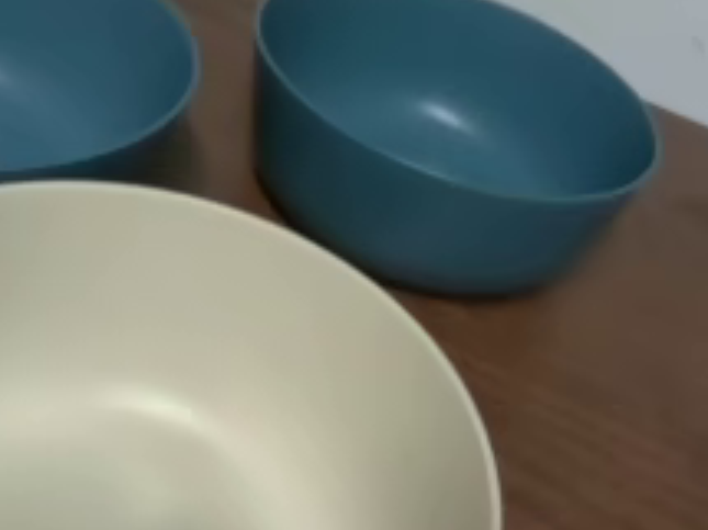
**Question:** Depth of the surface at x=439, y=255 from the viewer?
A. 560 millimeters
B. 260 millimeters
C. 822 millimeters
D. 382 millimeters
**Answer:** D. 382 millimeters

**Question:** How do the surface at x=581, y=162 and the surface at x=525, y=508 compare, which is closer to the camera?
A. the surface at x=581, y=162
B. the surface at x=525, y=508
**Answer:** B. the surface at x=525, y=508

**Question:** Does the surface at x=311, y=294 fall at a range of less than 700 millimeters from the camera?
A. Yes
B. No
**Answer:** A. Yes

